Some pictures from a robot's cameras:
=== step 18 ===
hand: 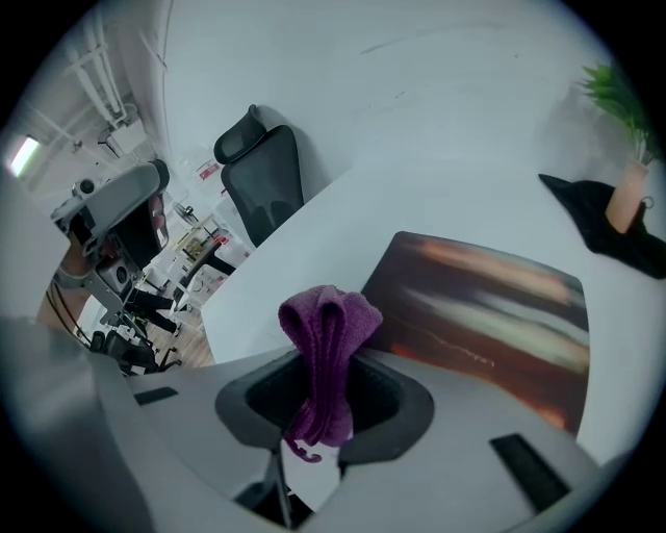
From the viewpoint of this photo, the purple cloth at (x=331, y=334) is 8.7 centimeters away.
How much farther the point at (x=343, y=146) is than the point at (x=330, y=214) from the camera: 13.7 centimeters.
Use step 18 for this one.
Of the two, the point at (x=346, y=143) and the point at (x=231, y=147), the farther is the point at (x=231, y=147).
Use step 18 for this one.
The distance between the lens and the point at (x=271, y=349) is 15.9 centimeters.
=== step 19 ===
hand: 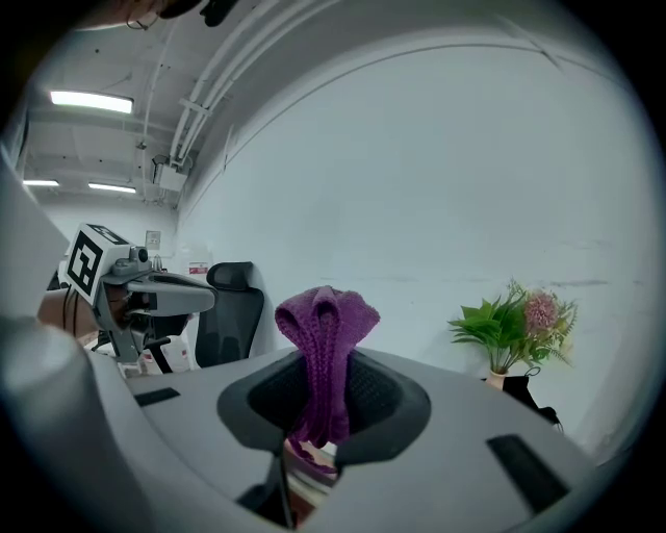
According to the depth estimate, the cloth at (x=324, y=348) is 8.5 centimeters from the camera.
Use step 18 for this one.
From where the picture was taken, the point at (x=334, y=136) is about 43.1 centimeters away.
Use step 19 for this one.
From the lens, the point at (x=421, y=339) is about 39.1 centimeters away.
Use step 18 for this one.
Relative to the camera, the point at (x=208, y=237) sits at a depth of 345.6 centimeters.
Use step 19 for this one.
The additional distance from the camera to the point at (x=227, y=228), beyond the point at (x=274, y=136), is 27.0 centimeters.
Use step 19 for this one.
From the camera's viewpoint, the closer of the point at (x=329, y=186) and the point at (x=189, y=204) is the point at (x=329, y=186).
